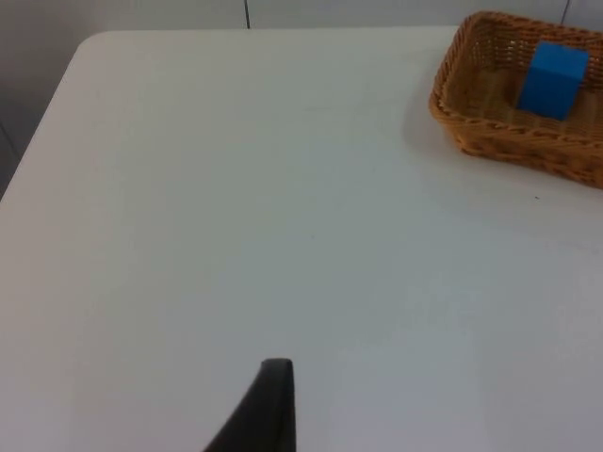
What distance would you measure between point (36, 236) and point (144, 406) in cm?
20.7

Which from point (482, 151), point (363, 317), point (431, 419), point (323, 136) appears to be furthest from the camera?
point (323, 136)

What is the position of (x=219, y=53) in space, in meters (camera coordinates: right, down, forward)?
(-0.106, -0.227, 0.718)

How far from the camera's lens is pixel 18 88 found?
814mm

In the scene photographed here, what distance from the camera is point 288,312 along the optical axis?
0.466m

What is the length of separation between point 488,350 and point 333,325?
0.119 meters

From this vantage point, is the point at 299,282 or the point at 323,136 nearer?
the point at 299,282

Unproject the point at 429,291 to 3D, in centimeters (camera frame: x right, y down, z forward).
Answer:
(10.2, 4.5, 47.6)

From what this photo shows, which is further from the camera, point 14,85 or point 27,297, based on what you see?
point 14,85

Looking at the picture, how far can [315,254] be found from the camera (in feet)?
1.653

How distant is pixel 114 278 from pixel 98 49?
14.66 inches

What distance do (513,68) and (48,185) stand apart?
50.7 cm

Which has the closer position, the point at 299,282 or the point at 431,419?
the point at 431,419

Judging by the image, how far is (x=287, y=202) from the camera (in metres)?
0.547

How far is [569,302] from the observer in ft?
1.527

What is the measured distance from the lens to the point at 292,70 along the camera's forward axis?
27.20 inches

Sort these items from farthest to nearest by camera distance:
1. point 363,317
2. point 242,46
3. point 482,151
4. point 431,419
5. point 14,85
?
point 14,85
point 242,46
point 482,151
point 363,317
point 431,419

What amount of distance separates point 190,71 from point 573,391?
1.732ft

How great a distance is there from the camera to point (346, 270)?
49.2 centimetres

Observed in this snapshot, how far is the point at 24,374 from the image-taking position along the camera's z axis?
0.436 meters

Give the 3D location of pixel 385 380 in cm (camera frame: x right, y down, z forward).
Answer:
(5.9, 10.6, 42.5)

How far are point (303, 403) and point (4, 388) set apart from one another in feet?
0.724

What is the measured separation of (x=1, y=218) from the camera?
1.776ft
